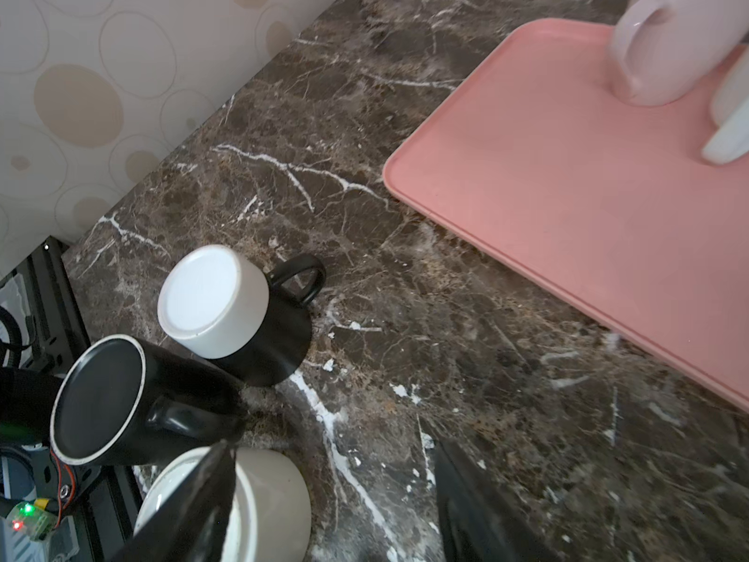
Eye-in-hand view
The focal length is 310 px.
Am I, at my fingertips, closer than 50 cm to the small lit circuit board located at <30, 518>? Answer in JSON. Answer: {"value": true}
